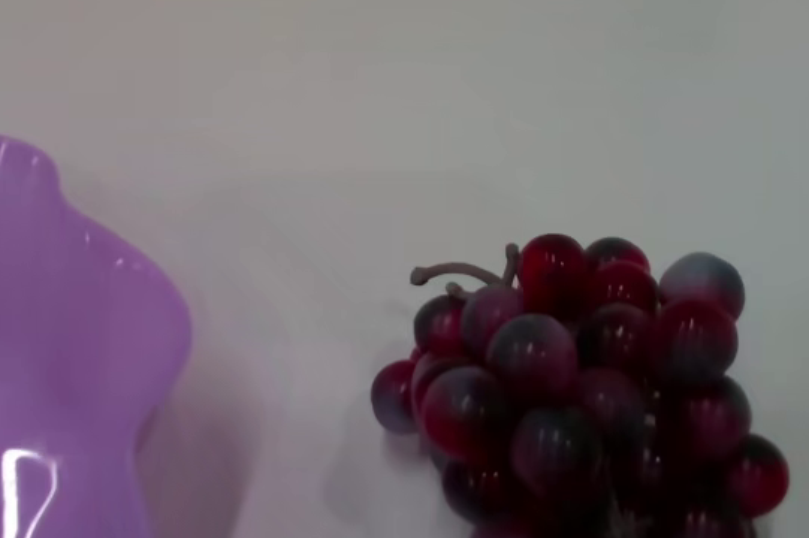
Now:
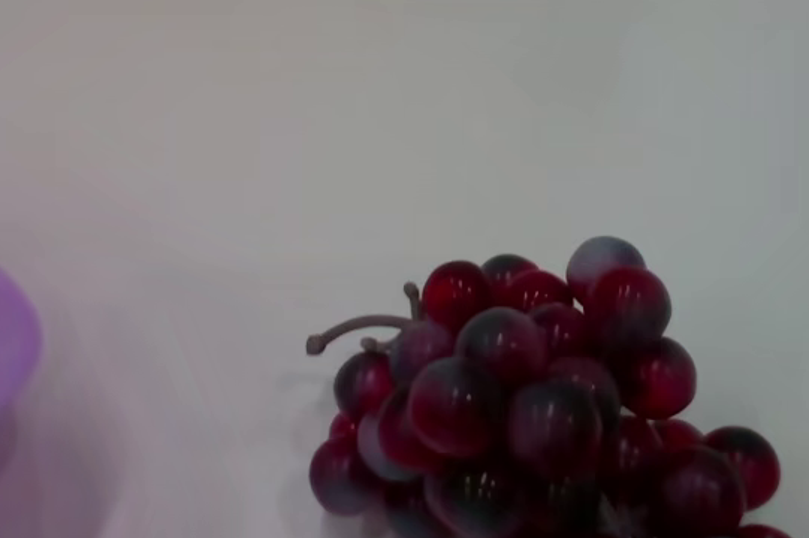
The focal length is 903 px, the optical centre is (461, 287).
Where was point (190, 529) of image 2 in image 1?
[321, 499]
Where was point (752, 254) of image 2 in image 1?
out of view
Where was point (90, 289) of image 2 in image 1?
[211, 261]
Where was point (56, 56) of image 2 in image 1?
[159, 19]
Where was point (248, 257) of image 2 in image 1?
[359, 228]
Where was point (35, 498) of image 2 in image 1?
[175, 467]
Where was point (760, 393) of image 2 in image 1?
out of view
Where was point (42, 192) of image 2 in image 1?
[158, 162]
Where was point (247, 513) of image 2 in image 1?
[373, 484]
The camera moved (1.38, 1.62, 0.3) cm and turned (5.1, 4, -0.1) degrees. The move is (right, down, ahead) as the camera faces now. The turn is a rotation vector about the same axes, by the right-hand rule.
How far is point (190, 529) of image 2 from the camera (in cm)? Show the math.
Same point in image 1: (321, 499)
Lens distortion: small
Without the rotation = (321, 499) rotated by (-5.1, -4, 0.1) degrees = (251, 589)
Parallax in x = 251 − 190 = 61 px
Pixels from centre = 251 − 461 = -210 px
Depth = (focal length × move right − pixels from centre × move ahead) ÷ parallax = (903 × 1.38 − (-210) × 0.3) ÷ 61 = (1246.14 − (-63)) ÷ 61 = 1309.14 ÷ 61 = 21.5 cm
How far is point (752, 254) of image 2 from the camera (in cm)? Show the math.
Same point in image 1: out of view, so can't triangulate
Depth by eye ≈ 28.3 cm
